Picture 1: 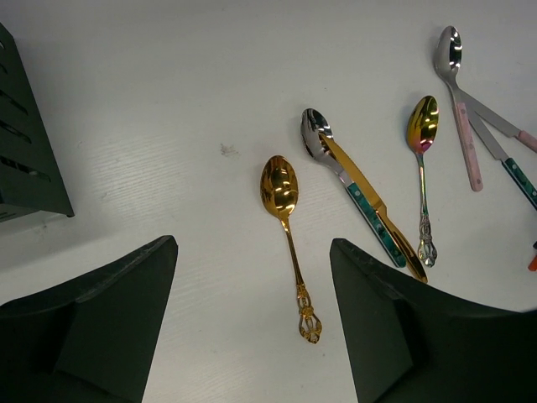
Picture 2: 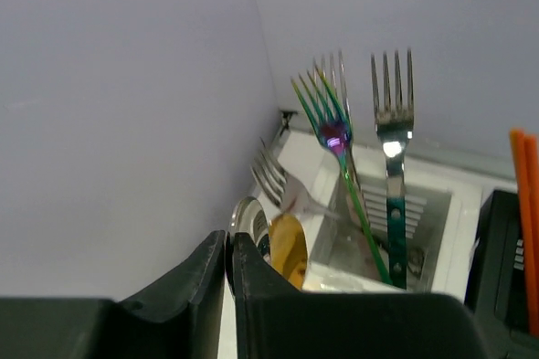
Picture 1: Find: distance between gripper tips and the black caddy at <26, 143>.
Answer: 22.9 centimeters
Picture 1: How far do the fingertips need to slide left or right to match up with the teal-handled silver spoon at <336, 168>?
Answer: right 8.5 centimeters
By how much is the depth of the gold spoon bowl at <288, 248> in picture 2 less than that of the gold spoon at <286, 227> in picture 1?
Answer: 17.0 centimeters
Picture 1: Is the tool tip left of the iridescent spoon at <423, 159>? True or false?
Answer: true
